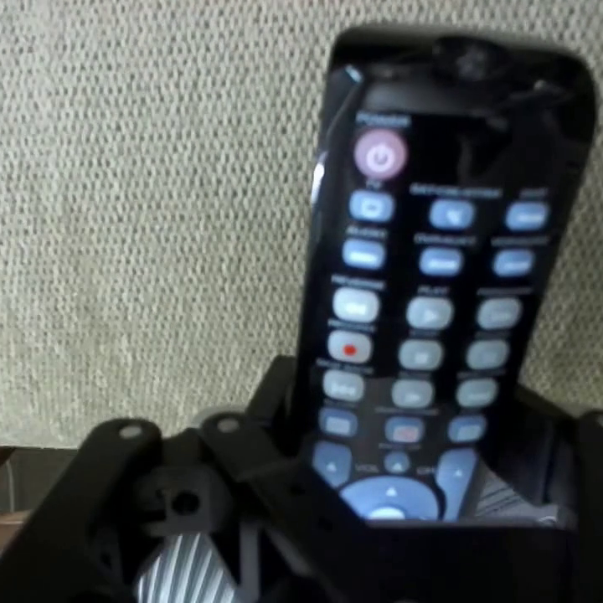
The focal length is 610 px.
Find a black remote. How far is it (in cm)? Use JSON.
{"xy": [461, 110], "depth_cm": 10.5}
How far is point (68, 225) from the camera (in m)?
0.205
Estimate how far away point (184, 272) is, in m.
0.205
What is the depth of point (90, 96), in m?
0.192
